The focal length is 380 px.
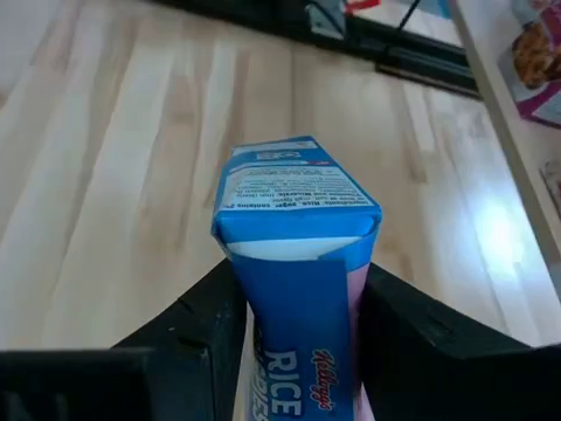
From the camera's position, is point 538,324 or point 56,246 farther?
point 538,324

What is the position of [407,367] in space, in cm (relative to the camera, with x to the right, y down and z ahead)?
(2.3, 2.8, 6.8)

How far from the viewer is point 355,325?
0.283ft

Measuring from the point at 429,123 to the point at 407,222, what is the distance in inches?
6.96

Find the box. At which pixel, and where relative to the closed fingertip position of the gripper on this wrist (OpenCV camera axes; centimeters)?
(298, 222), offset (-0.3, -1.5, -3.1)

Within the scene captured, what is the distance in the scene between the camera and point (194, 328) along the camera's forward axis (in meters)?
0.064

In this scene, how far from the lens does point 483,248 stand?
423mm

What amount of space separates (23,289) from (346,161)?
324mm

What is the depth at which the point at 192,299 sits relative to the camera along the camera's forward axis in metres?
0.074

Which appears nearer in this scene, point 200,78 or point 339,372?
point 339,372

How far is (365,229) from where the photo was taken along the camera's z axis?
8.0 centimetres

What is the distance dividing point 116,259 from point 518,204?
0.469 m

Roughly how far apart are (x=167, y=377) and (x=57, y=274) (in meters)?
0.277

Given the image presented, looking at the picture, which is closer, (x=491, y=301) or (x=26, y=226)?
(x=26, y=226)

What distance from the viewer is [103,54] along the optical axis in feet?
1.296

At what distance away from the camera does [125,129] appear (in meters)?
0.356

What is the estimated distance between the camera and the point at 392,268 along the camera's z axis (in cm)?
37.1

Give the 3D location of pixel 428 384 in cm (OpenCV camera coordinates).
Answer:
(2.4, 2.8, 6.1)
